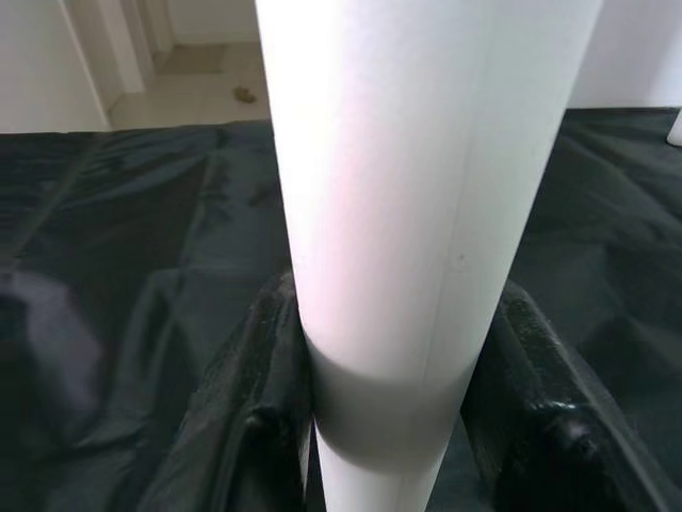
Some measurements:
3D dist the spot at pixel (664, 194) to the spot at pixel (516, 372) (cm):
39.5
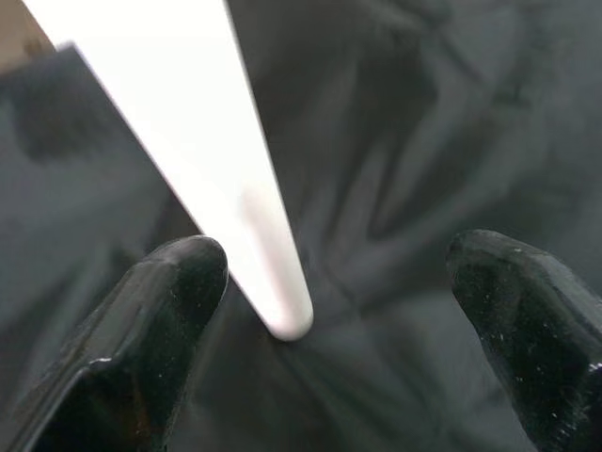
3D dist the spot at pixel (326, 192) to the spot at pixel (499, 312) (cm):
14.0
